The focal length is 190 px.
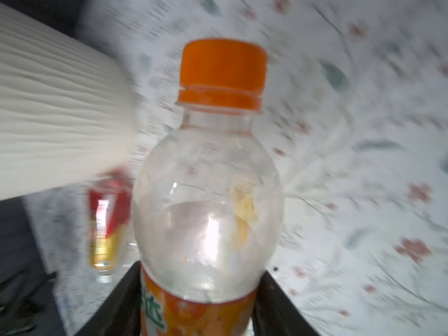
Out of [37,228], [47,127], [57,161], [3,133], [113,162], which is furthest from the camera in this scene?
[37,228]

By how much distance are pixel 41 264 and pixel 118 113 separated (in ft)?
2.39

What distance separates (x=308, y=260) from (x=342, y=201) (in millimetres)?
72

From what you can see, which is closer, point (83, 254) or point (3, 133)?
point (3, 133)

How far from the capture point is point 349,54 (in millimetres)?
189

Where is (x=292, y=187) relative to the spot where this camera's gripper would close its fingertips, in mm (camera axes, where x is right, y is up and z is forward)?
(89, 28, 128)

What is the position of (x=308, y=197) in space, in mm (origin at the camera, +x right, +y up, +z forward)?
(88, -29, 217)

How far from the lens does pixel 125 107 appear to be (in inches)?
11.20

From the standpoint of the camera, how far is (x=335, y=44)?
0.631 ft

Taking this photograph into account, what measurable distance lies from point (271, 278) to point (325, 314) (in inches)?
7.68

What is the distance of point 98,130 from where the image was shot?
0.815 ft

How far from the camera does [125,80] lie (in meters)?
0.29

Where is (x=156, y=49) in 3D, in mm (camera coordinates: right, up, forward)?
(-108, 175, 281)

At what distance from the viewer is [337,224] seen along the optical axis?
20.9 cm

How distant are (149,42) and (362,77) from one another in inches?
11.19

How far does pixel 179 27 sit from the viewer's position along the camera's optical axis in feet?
0.85

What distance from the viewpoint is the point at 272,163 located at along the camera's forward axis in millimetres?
227

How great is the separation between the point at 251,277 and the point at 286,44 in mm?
219

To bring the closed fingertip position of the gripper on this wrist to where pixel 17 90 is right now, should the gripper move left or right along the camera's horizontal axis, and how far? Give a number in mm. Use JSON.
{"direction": "left", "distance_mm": 193}

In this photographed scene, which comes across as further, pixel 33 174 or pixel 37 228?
pixel 37 228

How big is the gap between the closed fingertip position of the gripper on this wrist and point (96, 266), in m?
0.32

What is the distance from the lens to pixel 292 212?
226 millimetres

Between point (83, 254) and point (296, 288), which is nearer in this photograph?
point (296, 288)

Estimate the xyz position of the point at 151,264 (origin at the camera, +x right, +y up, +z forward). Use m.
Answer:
(-0.025, -0.030, 0.061)

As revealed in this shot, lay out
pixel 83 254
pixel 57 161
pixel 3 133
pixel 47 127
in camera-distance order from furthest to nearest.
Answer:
pixel 83 254 → pixel 57 161 → pixel 47 127 → pixel 3 133

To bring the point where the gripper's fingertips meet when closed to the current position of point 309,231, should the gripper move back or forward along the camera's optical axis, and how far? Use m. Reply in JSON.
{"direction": "forward", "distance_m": 0.126}

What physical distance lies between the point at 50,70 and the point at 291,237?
33.1 cm
